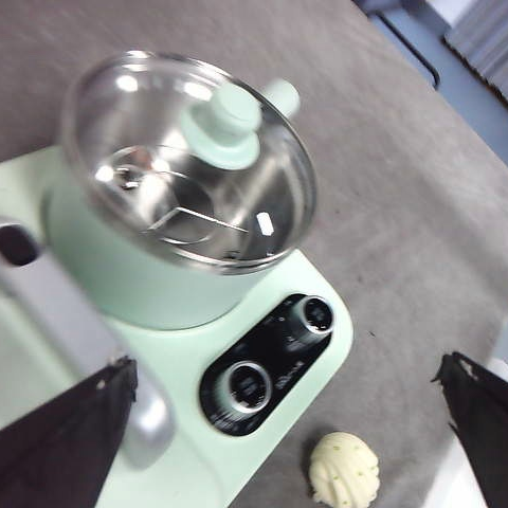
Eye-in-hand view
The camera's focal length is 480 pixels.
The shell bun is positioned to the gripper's right.
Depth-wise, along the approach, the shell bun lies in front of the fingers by 173 millimeters.
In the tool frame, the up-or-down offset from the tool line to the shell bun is 201 millimeters down.
